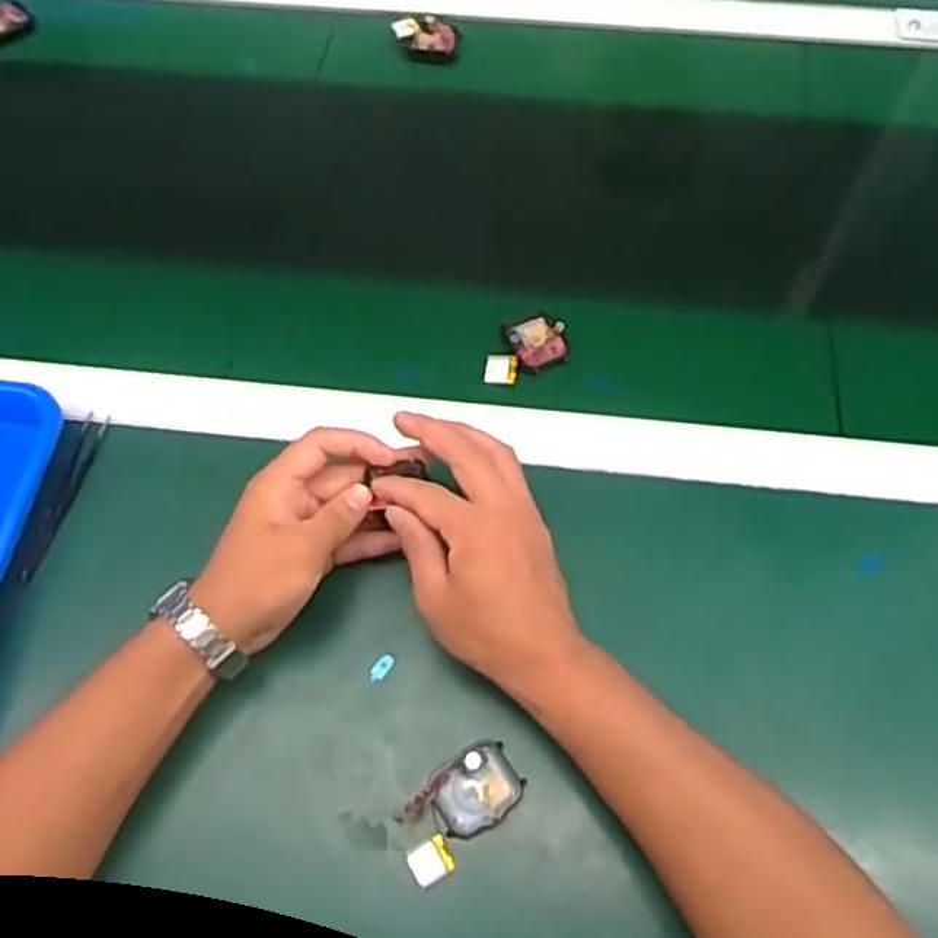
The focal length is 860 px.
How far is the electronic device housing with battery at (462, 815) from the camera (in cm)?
45.4
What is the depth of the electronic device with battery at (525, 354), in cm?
59.5
